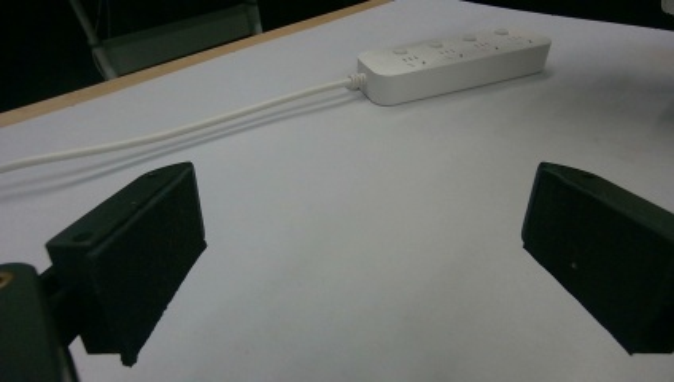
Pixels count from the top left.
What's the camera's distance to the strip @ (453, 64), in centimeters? 33.0 cm
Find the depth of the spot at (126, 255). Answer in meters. 0.066 m
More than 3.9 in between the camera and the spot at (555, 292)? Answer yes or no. yes
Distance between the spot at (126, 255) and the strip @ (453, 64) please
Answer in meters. 0.333 m
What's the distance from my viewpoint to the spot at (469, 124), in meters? 0.304 m
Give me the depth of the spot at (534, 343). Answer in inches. 6.3 in
